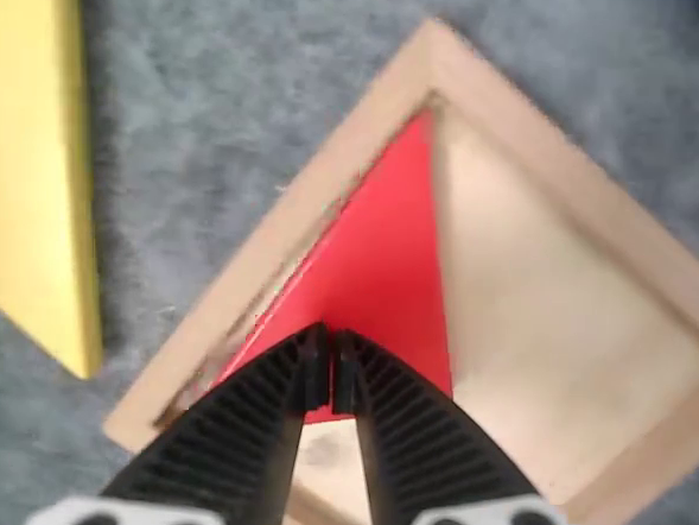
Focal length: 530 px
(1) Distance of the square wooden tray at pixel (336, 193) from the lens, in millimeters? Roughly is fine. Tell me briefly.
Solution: Depth: 115mm.
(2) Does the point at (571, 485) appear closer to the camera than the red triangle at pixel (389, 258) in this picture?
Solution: no
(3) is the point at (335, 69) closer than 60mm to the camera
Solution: no
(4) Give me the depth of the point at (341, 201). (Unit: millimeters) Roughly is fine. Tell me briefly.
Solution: Around 117mm.
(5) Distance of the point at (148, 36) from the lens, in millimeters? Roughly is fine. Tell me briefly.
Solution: The depth is 114mm.
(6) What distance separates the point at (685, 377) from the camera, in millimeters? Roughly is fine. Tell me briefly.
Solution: It's roughly 136mm from the lens.
